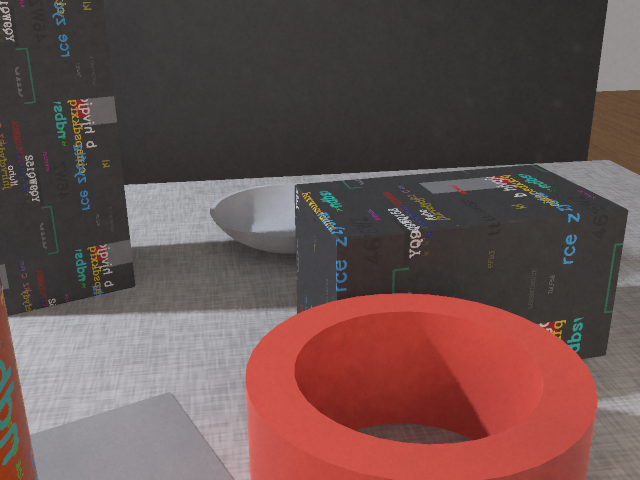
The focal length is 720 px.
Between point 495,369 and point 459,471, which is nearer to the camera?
point 459,471

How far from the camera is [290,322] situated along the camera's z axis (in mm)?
252

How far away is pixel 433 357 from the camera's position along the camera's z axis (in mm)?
264

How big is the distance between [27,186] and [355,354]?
0.625ft

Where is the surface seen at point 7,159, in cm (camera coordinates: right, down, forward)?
(-14.8, -3.8, 34.1)

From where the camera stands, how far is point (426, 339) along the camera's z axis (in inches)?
10.31

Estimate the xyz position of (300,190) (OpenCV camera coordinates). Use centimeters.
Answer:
(-0.9, -2.2, 32.5)

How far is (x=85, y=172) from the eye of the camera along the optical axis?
1.186ft

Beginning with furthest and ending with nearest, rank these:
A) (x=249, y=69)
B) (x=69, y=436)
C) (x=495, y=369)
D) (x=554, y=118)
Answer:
(x=554, y=118), (x=249, y=69), (x=69, y=436), (x=495, y=369)

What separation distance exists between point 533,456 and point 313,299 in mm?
150

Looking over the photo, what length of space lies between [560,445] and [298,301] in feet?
0.597

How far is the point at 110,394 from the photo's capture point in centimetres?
29.8

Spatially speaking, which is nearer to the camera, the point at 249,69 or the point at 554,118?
the point at 249,69

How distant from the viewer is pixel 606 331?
31.8 centimetres

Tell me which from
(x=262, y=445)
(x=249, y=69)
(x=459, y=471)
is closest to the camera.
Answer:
(x=459, y=471)

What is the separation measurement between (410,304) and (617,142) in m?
3.656

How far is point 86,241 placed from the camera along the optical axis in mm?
373

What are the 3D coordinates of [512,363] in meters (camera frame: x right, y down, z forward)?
(0.064, 0.041, 0.241)

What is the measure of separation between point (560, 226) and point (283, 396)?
0.476 feet

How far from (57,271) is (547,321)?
241 millimetres

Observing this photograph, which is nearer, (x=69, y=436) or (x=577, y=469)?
(x=577, y=469)

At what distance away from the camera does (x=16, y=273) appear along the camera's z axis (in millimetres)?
359

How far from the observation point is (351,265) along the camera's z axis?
274 millimetres
